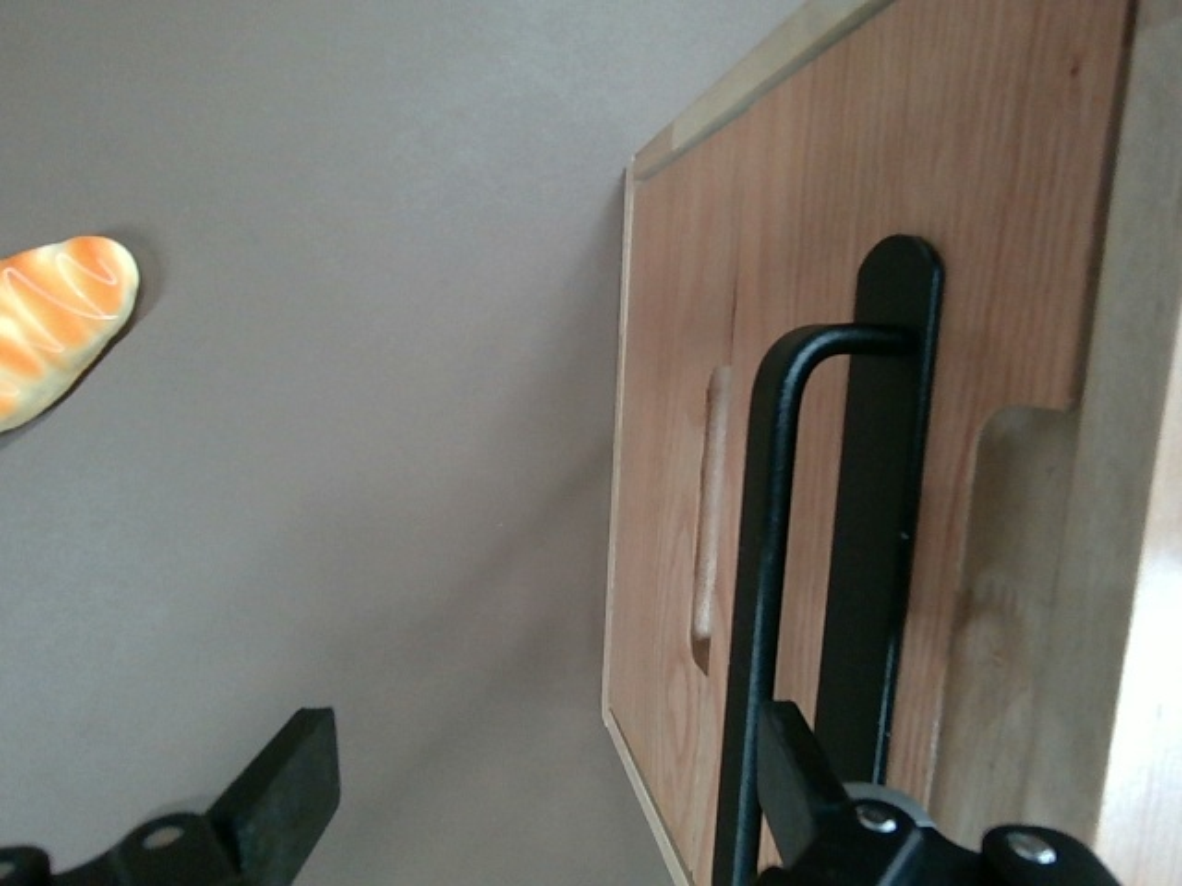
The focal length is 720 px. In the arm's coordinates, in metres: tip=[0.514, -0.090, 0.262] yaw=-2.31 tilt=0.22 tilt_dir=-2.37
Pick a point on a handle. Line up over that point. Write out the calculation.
Handle: pixel (754, 610)
Where the gripper would land: (476, 470)
Offset right in the image ≈ 0.046 m
Offset up in the image ≈ 0.018 m (measured parallel to the ground, though from here the point appears below the landing spot)
Image right, in the arm's axes = (cos(yaw), sin(yaw)) = (cos(-2.31), sin(-2.31)) = (-0.674, -0.739)
Image up, in the arm's axes = (-sin(yaw), cos(yaw)) = (0.739, -0.674)
Move = offset right × image right + offset up × image up = 0.046 × (-0.674, -0.739) + 0.018 × (0.739, -0.674) = (-0.018, -0.046) m
Goal = tip + move = (0.514, -0.090) + (-0.018, -0.046) = (0.496, -0.136) m
Length of the move = √((-0.018)² + (-0.046)²) = 0.049 m
Lined up to begin with (within 0.02 m)? 0.049 ≥ 0.02, so no
